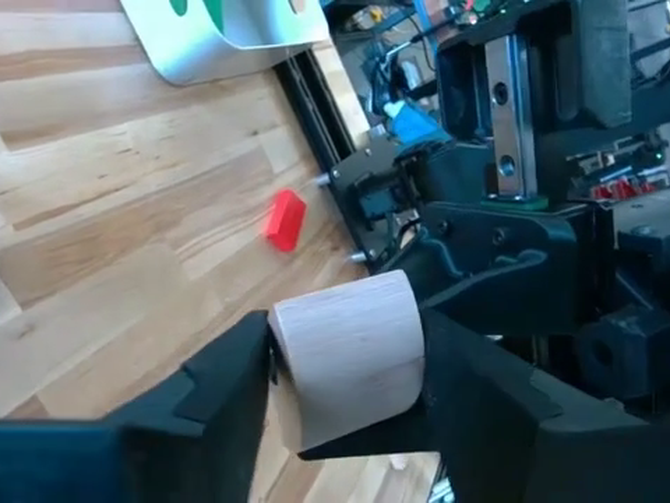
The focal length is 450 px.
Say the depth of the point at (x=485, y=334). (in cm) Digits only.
12.1
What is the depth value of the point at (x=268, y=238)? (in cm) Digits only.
45.4
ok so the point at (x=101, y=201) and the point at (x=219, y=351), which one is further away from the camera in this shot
point at (x=101, y=201)
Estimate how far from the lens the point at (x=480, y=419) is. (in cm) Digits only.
7.6
